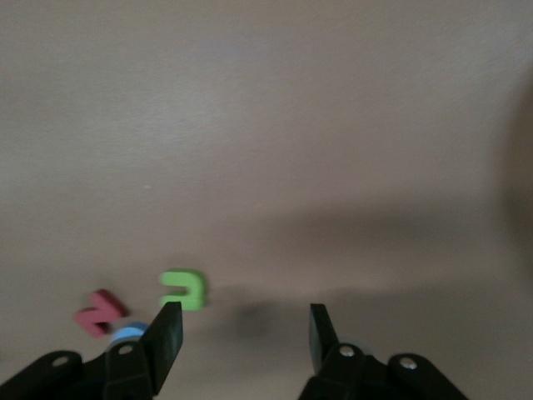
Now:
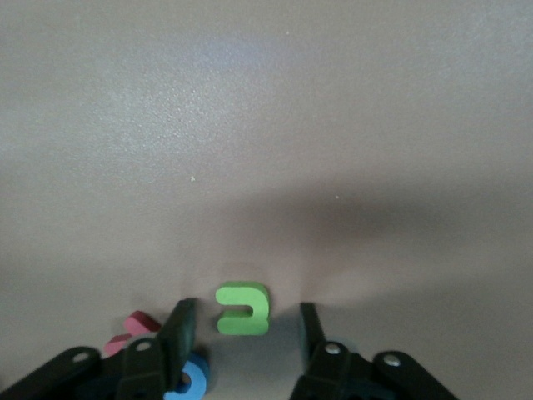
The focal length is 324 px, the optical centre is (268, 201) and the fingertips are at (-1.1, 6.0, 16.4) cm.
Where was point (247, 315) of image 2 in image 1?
[185, 294]
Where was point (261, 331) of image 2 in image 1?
[197, 307]
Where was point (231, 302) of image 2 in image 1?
[171, 284]
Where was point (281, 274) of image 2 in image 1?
[217, 263]
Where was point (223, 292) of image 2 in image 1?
[165, 276]
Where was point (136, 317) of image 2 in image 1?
[98, 293]
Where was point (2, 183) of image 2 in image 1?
out of view
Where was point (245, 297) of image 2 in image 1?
[183, 280]
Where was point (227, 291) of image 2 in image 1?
[169, 275]
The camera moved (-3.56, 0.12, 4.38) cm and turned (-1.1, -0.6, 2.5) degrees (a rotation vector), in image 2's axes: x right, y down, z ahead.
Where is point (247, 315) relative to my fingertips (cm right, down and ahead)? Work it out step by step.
Same point in image 1: (185, 294)
Lens distortion: small
Without the rotation = (185, 294) rotated by (1.1, 0.6, -2.5) degrees = (193, 290)
Shift in x = 193 - 247 = -54 px
Pixels from centre = 193 - 268 = -75 px
Depth = (focal length * move right - pixels from centre * move ahead) / shift = (324 * (-3.56) - (-75) * 4.38) / (-54) = (-1153.44 - (-328.5)) / (-54) = -824.94 / (-54) = 15.3 cm
Right of the camera = (x - centre x) * depth / focal length = (247 - 268) * 15.3 / 324 = -1.0 cm
Down from the camera = (y - centre y) * depth / focal length = (315 - 201) * 15.3 / 324 = 5.4 cm
Offset = (right, down, depth) - fingertips = (-1.0, 5.4, 15.3) - (-1.1, 6.0, 16.4) = (0.1, -0.6, -1.1) cm
Between the fingers? yes
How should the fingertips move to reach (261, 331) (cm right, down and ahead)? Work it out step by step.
Same point in image 1: (197, 307)
Lens distortion: small
Without the rotation = (197, 307) rotated by (1.1, 0.6, -2.5) degrees = (205, 303)
Shift in x = 205 - 261 = -56 px
Pixels from centre = 205 - 268 = -63 px
Depth = (focal length * move right - pixels from centre * move ahead) / shift = (324 * (-3.56) - (-63) * 4.38) / (-56) = (-1153.44 - (-275.94)) / (-56) = -877.5 / (-56) = 15.7 cm
Right of the camera = (x - centre x) * depth / focal length = (261 - 268) * 15.7 / 324 = -0.3 cm
Down from the camera = (y - centre y) * depth / focal length = (331 - 201) * 15.7 / 324 = 6.3 cm
Offset = (right, down, depth) - fingertips = (-0.3, 6.3, 15.7) - (-1.1, 6.0, 16.4) = (0.8, 0.3, -0.7) cm
Between the fingers? yes
